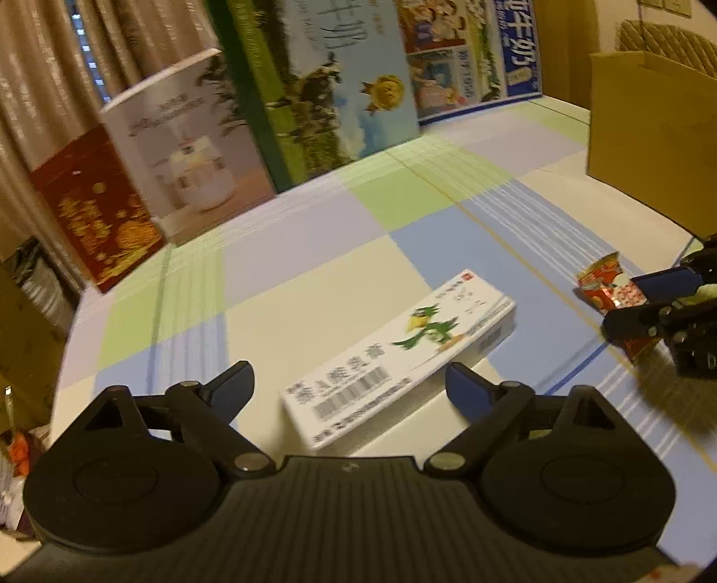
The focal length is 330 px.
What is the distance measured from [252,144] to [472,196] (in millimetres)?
226

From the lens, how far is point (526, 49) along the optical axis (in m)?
0.385

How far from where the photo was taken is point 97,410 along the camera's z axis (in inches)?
2.72

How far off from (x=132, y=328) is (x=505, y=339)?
305mm

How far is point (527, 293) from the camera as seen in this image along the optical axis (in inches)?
7.63

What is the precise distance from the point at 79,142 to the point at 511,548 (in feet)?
1.342

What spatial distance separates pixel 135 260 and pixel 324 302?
0.844 ft

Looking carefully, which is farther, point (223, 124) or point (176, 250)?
point (176, 250)

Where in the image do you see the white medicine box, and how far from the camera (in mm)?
[399, 354], 157 mm

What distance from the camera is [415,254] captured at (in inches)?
9.65

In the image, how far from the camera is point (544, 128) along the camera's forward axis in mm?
357

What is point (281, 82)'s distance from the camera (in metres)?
0.293

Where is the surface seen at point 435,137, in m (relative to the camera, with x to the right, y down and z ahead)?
(0.108, -0.186, 0.388)

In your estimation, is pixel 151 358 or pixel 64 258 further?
pixel 64 258

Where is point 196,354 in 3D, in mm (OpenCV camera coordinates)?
(-112, 51, 225)

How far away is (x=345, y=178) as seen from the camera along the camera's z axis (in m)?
0.357

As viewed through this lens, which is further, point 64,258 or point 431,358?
point 64,258

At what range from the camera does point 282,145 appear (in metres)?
0.336
